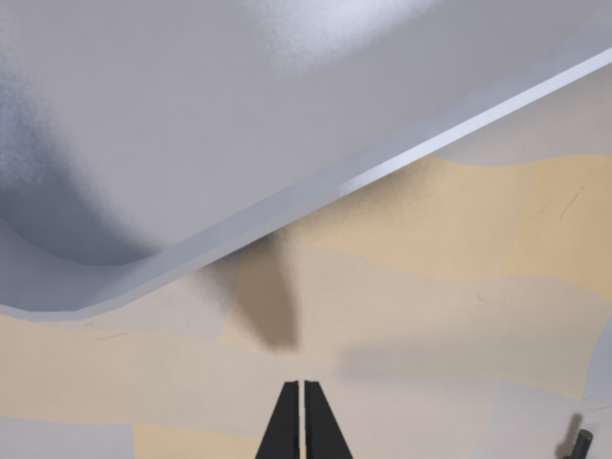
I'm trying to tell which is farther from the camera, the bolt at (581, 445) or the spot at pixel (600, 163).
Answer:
the bolt at (581, 445)
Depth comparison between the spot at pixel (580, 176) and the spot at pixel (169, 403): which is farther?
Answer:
the spot at pixel (169, 403)
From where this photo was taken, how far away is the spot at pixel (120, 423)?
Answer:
15.9 cm
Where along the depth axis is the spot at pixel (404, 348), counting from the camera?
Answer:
15.3 cm
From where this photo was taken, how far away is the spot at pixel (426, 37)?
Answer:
11.7 cm
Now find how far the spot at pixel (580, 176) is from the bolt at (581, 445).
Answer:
11.2 cm
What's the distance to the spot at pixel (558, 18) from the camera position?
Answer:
11.7 cm
